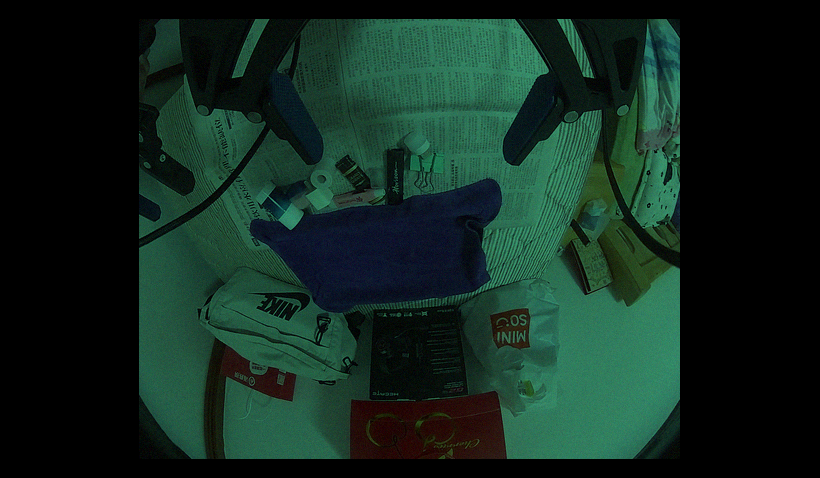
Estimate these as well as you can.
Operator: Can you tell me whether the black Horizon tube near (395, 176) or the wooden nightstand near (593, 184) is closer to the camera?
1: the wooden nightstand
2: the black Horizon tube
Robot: 2
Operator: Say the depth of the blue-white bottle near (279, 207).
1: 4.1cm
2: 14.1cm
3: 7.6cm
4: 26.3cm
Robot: 4
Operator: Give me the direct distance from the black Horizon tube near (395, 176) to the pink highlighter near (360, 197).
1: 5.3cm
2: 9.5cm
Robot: 1
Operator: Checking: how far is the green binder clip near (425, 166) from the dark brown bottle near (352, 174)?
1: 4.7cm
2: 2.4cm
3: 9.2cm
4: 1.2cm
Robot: 3
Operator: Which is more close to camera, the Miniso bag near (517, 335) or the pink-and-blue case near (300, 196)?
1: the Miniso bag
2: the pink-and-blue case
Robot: 2
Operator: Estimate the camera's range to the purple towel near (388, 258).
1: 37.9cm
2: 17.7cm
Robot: 1
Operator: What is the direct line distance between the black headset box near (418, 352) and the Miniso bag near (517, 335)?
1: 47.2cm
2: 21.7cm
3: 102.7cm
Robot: 2
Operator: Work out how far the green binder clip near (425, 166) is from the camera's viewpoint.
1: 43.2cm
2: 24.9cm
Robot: 2
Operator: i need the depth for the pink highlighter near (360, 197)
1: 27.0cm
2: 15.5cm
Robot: 1
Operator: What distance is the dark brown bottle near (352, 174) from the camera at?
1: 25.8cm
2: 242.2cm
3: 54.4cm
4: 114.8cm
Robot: 1
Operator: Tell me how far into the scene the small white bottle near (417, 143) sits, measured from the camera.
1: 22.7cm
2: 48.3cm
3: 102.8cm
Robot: 1
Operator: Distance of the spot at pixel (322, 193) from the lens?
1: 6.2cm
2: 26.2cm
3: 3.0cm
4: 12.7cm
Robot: 2
